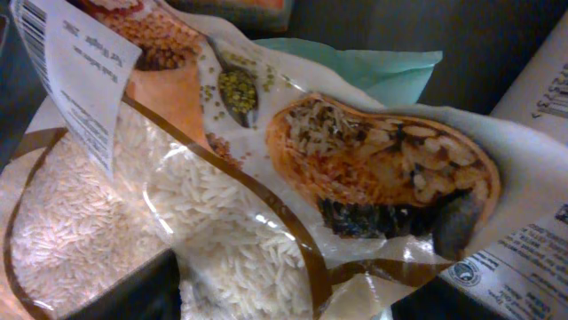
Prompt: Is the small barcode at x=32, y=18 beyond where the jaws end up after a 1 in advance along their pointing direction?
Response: no

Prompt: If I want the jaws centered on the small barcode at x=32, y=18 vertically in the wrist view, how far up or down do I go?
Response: 2.9 in up

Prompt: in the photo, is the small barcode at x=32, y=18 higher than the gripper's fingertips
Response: yes

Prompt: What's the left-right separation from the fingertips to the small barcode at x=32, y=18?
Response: 2.5 in to the left

